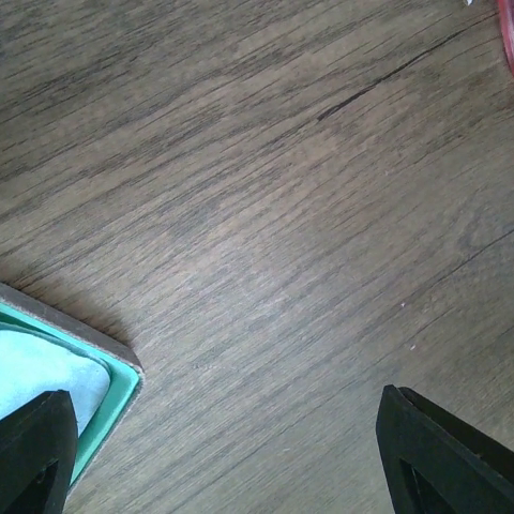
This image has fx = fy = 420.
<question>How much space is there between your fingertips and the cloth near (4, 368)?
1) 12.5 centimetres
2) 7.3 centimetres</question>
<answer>2)</answer>
